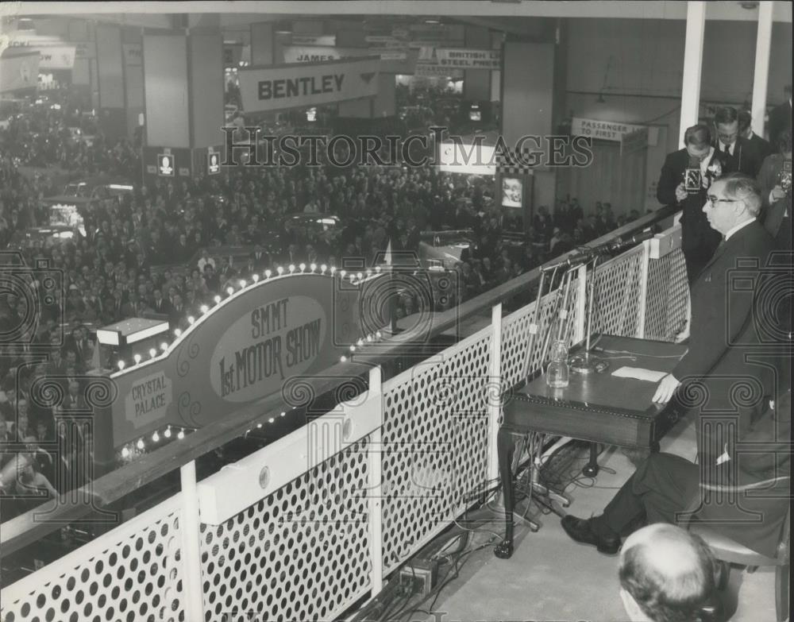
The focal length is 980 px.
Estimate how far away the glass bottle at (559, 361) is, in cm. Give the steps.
Edge pixels: (558, 340), (557, 388)
Real size ≈ 20.8 cm
Size in the image = √((558 - 557)² + (388 - 340)²) = 48 px
Distance = focal length × real size / size in the image = 980 × 20.8 / 48 = 424.7 cm
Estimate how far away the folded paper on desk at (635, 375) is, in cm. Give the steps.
Edge pixels: (614, 370), (664, 377)
Real size ≈ 22.3 cm
Size in the image = √((664 - 614)² + (377 - 370)²) = 50 px
Distance = focal length × real size / size in the image = 980 × 22.3 / 50 = 437.1 cm
